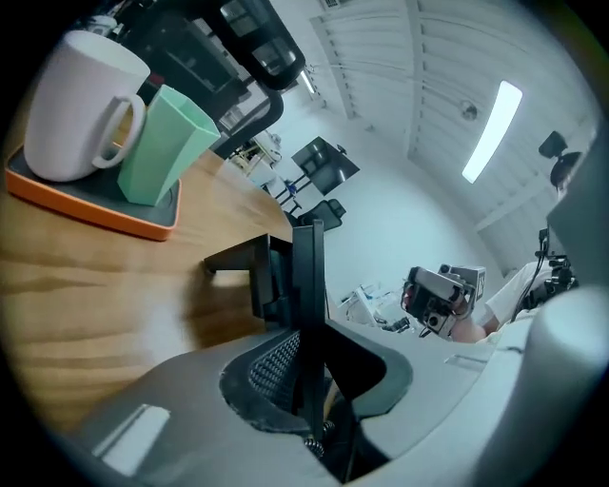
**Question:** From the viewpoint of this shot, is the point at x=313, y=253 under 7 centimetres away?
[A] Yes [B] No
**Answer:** B

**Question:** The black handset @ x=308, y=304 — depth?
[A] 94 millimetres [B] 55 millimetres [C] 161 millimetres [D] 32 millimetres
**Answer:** A

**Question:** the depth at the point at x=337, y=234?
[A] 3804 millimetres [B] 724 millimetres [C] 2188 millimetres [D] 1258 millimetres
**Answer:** C

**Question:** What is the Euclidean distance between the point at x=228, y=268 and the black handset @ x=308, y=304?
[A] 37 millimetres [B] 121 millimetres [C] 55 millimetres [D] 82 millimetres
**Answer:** D

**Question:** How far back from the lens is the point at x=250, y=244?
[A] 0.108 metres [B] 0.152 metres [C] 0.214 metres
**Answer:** A

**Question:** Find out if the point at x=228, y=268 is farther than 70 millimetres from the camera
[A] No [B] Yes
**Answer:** B

